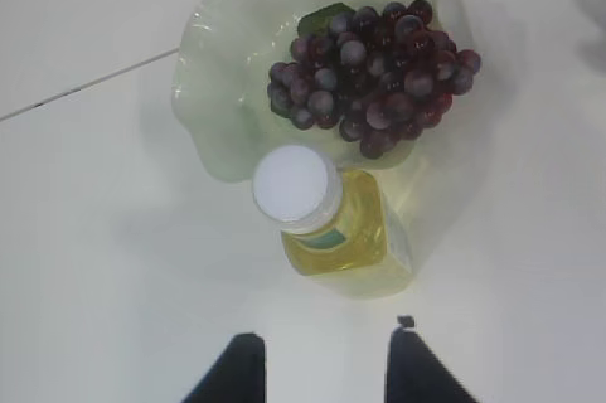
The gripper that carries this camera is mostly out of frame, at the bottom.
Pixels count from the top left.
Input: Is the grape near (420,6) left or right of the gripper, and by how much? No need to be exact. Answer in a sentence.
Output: Lining my fingers up with the grape near (420,6) takes a sideways move of 7 cm right.
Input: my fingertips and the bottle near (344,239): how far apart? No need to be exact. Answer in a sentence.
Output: The separation between the fingertips and the bottle near (344,239) measures 21 cm.
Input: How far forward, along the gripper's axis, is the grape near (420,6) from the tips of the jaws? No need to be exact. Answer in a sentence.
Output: Along where the gripper points, the separation between its tips and the grape near (420,6) is 36 cm.
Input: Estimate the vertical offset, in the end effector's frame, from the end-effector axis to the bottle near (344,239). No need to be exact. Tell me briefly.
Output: You'd move 6 cm down.
